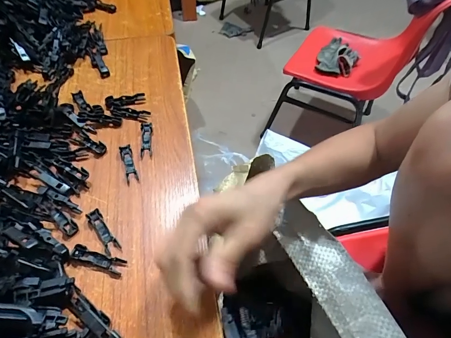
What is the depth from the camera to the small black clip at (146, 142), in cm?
38.7
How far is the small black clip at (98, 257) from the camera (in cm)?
29.6
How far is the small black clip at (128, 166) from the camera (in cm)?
36.5
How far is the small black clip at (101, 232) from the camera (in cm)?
31.3
